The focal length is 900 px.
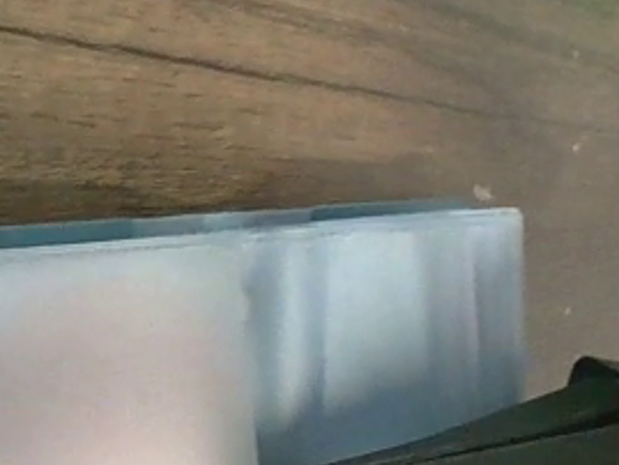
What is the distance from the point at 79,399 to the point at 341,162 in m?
0.086

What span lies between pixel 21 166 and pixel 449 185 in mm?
115

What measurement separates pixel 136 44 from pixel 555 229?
15.6cm

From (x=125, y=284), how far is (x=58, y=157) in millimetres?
23

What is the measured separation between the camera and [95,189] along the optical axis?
0.440ft

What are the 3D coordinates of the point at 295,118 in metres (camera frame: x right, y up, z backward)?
(-0.003, 0.021, -0.171)

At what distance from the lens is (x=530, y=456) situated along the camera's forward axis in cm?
14.0

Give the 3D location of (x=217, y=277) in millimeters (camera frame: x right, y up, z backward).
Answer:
(-14, -7, -134)

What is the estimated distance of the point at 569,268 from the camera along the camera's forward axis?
267mm

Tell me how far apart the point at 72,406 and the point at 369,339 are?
60 millimetres

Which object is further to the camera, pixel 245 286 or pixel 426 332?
pixel 426 332

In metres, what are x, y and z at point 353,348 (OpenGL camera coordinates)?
(0.008, -0.020, -0.153)

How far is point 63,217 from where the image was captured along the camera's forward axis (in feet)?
0.424

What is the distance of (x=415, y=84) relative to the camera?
204mm

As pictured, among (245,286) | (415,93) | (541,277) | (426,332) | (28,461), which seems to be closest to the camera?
(28,461)

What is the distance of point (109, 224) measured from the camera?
0.133 metres

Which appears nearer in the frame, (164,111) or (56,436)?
(56,436)

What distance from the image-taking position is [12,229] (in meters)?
0.118

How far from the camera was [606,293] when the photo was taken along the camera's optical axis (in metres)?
0.290

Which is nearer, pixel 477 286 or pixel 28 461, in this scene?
pixel 28 461

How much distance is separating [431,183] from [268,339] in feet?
0.257

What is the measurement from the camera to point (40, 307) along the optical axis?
0.108 m

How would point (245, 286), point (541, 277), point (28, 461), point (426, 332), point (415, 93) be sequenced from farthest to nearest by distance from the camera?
point (541, 277)
point (415, 93)
point (426, 332)
point (245, 286)
point (28, 461)
